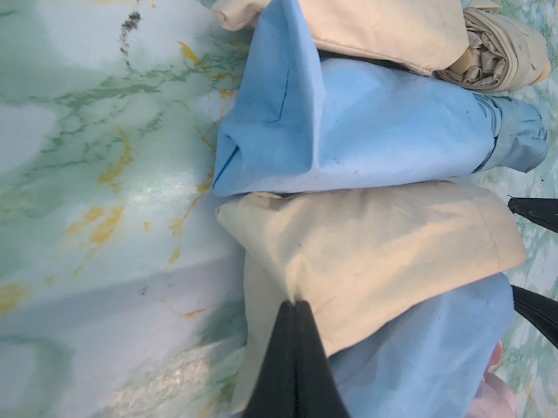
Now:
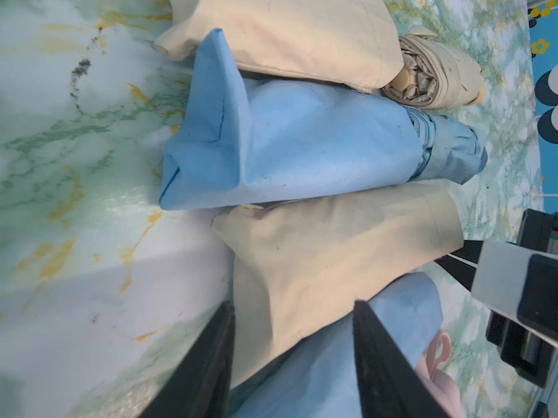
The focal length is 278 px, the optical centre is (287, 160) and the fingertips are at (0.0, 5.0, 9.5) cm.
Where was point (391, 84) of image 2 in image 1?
[451, 66]
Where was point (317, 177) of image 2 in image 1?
[388, 165]
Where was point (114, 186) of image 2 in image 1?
[163, 150]
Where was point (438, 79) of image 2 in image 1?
[508, 58]
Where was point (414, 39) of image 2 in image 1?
[477, 14]
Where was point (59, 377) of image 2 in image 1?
[109, 350]
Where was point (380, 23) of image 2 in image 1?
out of view
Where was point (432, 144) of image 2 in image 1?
[498, 133]
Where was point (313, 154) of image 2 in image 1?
[385, 139]
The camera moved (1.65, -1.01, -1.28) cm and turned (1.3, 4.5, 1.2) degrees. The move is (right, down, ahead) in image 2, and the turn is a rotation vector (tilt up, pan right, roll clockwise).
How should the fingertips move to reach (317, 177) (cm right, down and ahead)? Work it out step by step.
Same point in image 1: (388, 165)
Lens distortion: small
Corrected for the turn = (388, 165) rotated by (-1.3, -4.5, -1.2) degrees = (364, 169)
Shift in x = 364 - 317 = 47 px
Pixels from centre = 364 - 287 = 77 px
Depth = (focal length * move right - pixels from centre * move ahead) / shift = (278 * 1.65 - 77 * (-1.28)) / 47 = (458.7 - (-98.56)) / 47 = 557.26 / 47 = 11.9 cm
Right of the camera = (x - centre x) * depth / focal length = (317 - 287) * 11.9 / 278 = 1.3 cm
Down from the camera = (y - centre y) * depth / focal length = (177 - 160) * 11.9 / 278 = 0.7 cm
From the fingertips = (right, down, depth) - fingertips = (1.3, 0.7, 11.9) - (0.0, 5.0, 9.5) = (1.3, -4.3, 2.4) cm
Would the fingertips close on that exact spot? no
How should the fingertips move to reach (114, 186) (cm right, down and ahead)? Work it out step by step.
Same point in image 1: (163, 150)
Lens distortion: small, but non-square pixels can throw off triangulation
Estimated depth ≈ 11.9 cm
Right of the camera = (x - centre x) * depth / focal length = (114 - 287) * 11.9 / 278 = -7.4 cm
Down from the camera = (y - centre y) * depth / focal length = (186 - 160) * 11.9 / 278 = 1.1 cm
From the fingertips = (right, down, depth) - fingertips = (-7.4, 1.1, 11.9) - (0.0, 5.0, 9.5) = (-7.4, -3.9, 2.4) cm
Would the fingertips close on that exact spot? no
